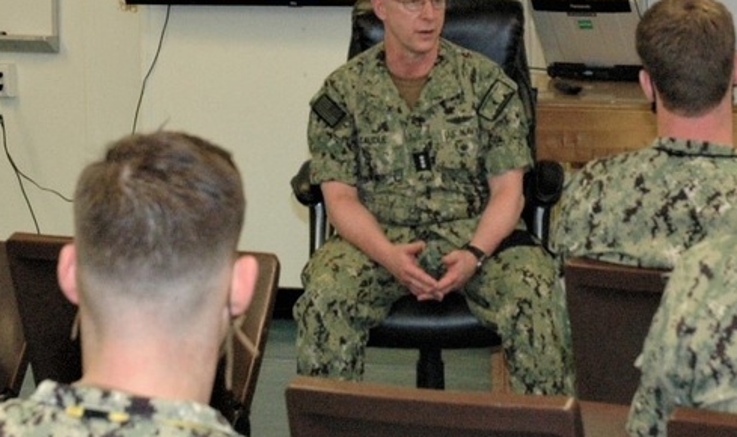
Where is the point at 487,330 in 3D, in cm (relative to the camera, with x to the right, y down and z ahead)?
(29, 27, 403)

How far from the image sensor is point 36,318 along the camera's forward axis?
3347mm

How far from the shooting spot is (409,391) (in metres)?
2.08

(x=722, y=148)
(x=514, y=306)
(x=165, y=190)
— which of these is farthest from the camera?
(x=514, y=306)

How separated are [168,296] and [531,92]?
3178 millimetres

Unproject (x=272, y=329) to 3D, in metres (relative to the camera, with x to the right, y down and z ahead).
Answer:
(-0.37, 0.43, 6.38)

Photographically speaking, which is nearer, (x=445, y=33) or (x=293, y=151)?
(x=445, y=33)

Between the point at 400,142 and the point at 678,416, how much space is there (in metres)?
2.43

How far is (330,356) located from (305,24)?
7.95 feet

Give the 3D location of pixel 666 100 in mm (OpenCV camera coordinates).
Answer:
(571, -227, 3144)

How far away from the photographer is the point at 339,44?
617cm

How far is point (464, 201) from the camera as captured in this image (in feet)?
14.1

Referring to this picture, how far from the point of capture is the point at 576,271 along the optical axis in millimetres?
2816

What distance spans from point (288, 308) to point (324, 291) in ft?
8.42

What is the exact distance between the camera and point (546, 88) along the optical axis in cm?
528

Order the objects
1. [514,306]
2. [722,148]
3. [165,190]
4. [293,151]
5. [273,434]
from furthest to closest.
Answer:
1. [293,151]
2. [273,434]
3. [514,306]
4. [722,148]
5. [165,190]

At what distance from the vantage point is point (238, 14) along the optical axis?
20.5 ft

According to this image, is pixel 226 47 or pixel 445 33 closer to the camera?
pixel 445 33

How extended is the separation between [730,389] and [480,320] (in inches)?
75.2

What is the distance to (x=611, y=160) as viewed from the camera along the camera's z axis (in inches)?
126

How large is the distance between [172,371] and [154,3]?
492 cm

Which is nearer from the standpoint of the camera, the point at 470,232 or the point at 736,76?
the point at 736,76

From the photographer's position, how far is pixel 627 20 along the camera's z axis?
4.93 m
